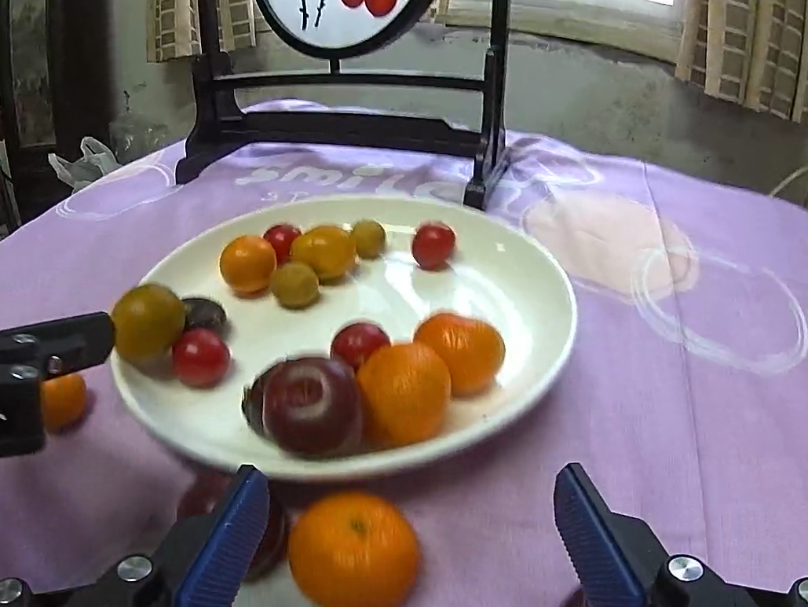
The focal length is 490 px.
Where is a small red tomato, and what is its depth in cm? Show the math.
Position in the image: (202, 358)
Edges: (201, 329), (201, 388)
Size in the image = 388 - 329 = 59 px
True size: about 2.9 cm
Depth = focal length * true size / size in the image = 490 * 2.9 / 59 = 24.1 cm
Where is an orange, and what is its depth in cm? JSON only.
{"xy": [351, 546], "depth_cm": 14.5}
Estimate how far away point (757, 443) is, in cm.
20.7
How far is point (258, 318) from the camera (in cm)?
28.2
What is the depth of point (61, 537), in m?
0.17
